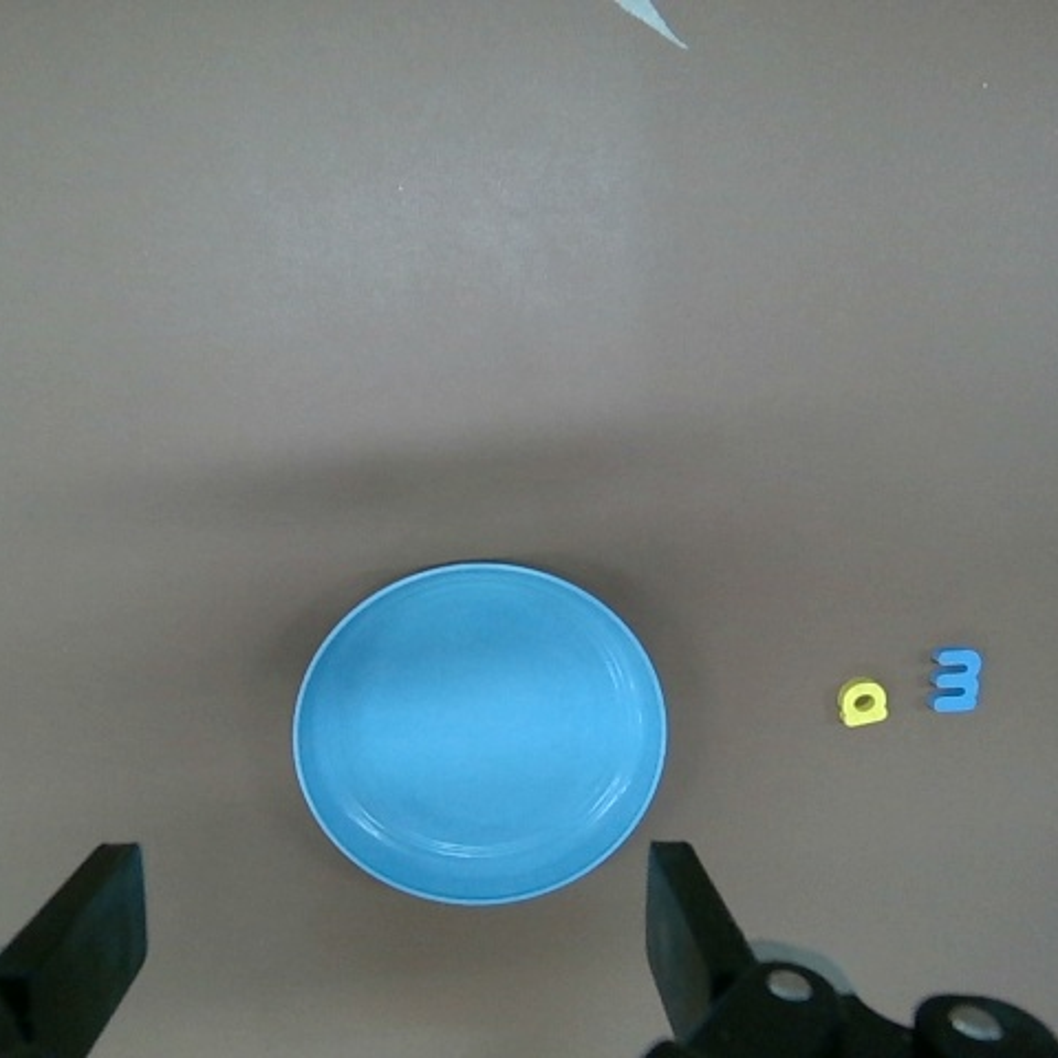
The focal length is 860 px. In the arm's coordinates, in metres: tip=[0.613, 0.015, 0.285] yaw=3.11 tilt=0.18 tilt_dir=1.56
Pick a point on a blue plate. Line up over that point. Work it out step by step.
Blue plate: pixel (481, 715)
Going straight down, the gripper lands at: (429, 512)
Error right in the picture ≈ 0.026 m
Error up in the picture ≈ -0.113 m
Picture right, in the arm's axes = (cos(yaw), sin(yaw)) = (cos(3.11), sin(3.11)) = (-1.000, 0.032)
Picture up, in the arm's axes = (-sin(yaw), cos(yaw)) = (-0.032, -1.000)
Move = error right × picture right + error up × picture up = 0.026 × (-1.000, 0.032) + (-0.113) × (-0.032, -1.000) = (-0.022, 0.114) m
New position = tip + move = (0.613, 0.015) + (-0.022, 0.114) = (0.591, 0.129) m
Length of the move = √((-0.022)² + 0.114²) = 0.116 m
Lined up before moving (within 0.02 m)? 0.116 ≥ 0.02, so no
